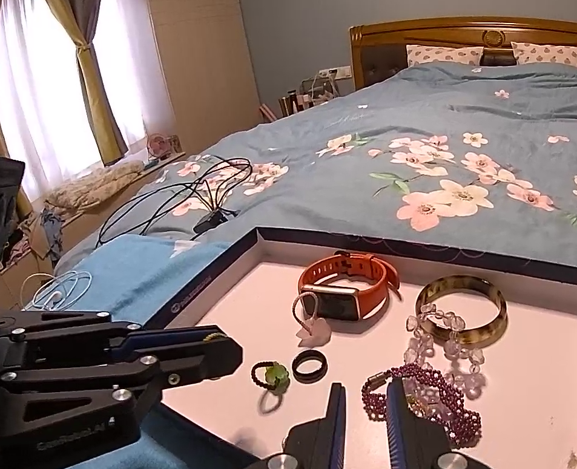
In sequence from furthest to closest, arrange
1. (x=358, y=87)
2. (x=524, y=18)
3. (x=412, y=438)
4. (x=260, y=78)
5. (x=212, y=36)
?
(x=260, y=78), (x=212, y=36), (x=358, y=87), (x=524, y=18), (x=412, y=438)

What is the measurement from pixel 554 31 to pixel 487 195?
1.73 m

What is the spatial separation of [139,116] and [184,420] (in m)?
2.83

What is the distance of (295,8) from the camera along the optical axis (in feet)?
7.78

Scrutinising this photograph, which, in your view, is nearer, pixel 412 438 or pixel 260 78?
pixel 412 438

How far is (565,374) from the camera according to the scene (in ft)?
0.52

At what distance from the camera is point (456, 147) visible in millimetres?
723

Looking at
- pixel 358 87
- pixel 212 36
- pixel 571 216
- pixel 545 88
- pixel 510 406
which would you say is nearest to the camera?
pixel 510 406

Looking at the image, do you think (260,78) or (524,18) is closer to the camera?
(524,18)

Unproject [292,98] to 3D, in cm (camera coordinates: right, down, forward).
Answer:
(-0.3, -95.0, 247.9)

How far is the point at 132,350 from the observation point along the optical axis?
6.25 inches

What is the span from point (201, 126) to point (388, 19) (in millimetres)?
1454

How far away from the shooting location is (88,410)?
0.10 metres

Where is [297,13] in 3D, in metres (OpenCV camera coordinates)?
(-0.018, -1.619, 2.375)

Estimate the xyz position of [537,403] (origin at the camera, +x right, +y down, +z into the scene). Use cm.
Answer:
(13.0, 8.7, 14.9)

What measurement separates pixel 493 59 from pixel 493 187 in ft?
5.20

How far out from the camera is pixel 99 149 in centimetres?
234.5

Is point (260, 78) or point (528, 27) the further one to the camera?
point (260, 78)

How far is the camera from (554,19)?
55.16 inches

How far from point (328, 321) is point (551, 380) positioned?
0.504ft

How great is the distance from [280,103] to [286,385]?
2.61m

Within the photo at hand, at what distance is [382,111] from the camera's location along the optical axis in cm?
106.0

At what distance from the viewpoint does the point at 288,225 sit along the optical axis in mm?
549
